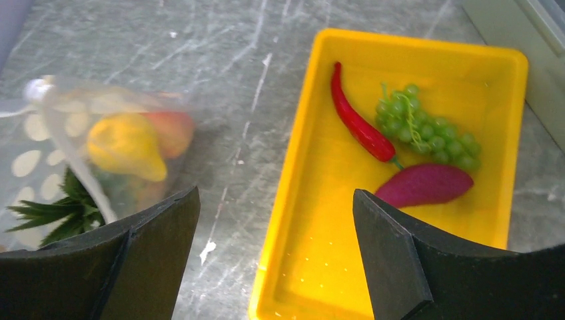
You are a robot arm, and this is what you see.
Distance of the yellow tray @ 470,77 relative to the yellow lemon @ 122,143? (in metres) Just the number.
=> 0.427
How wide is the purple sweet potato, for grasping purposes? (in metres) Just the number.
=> 0.046
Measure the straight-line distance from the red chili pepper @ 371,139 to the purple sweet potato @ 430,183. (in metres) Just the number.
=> 0.086
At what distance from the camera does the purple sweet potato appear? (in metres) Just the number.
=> 0.327
